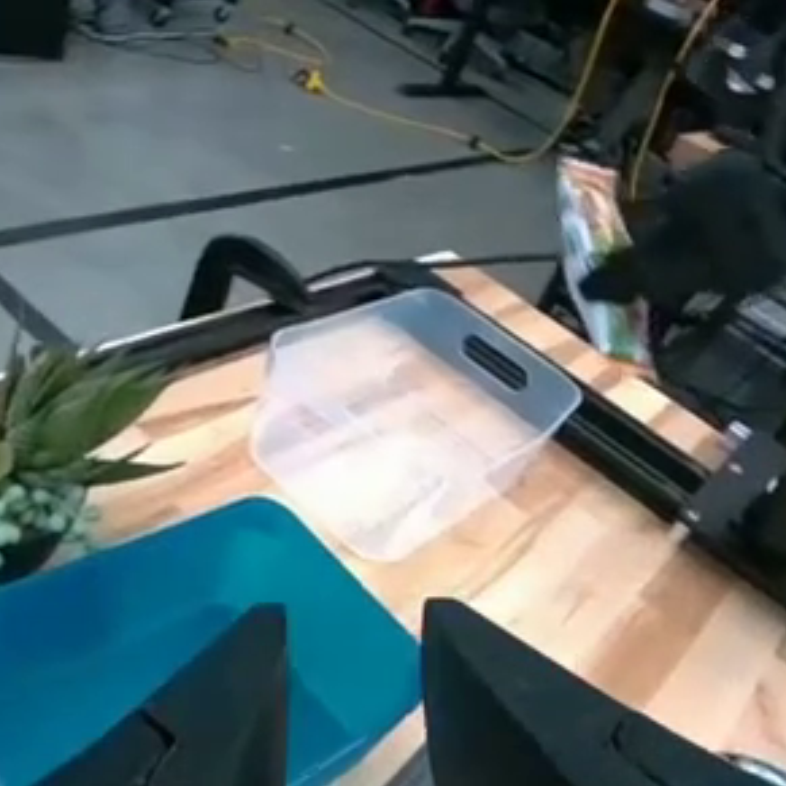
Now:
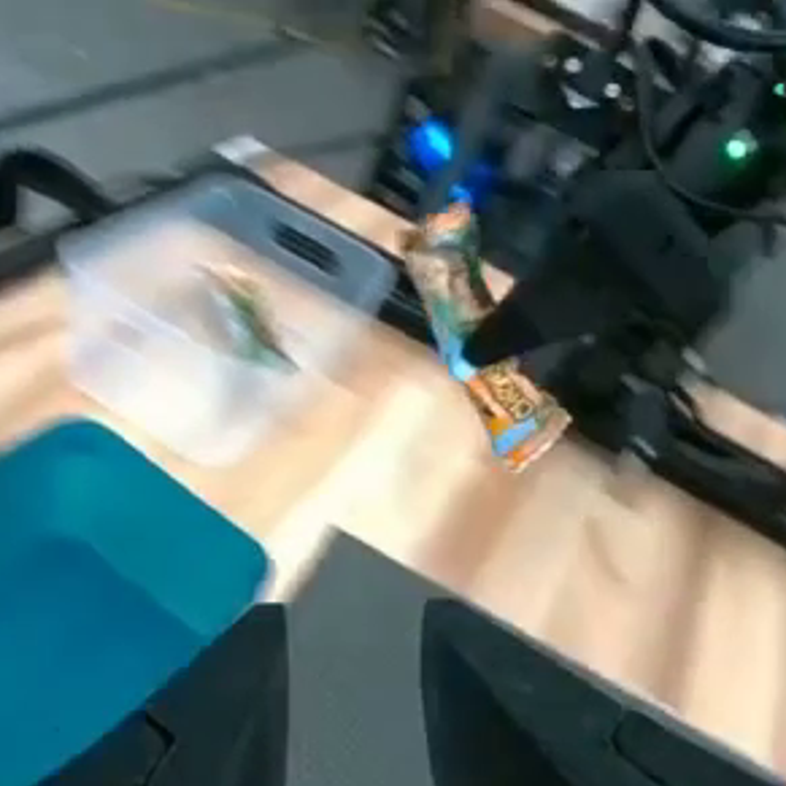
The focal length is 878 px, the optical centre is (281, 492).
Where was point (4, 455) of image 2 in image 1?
[190, 521]
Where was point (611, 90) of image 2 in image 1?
moved
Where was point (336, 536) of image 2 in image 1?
hidden
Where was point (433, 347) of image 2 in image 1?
[607, 476]
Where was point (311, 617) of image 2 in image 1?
hidden
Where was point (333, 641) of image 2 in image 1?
hidden
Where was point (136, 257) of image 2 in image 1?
[329, 350]
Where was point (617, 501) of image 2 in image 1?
out of view
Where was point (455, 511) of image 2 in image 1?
[616, 648]
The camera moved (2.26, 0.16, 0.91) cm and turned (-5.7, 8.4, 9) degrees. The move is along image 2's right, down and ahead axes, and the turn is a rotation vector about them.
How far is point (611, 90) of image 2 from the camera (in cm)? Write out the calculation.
Same point in image 1: it moved, so can't triangulate
Estimated depth ≈ 37.5 cm
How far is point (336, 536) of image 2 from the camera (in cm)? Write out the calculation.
Same point in image 1: hidden, so can't triangulate
Estimated depth ≈ 50.5 cm
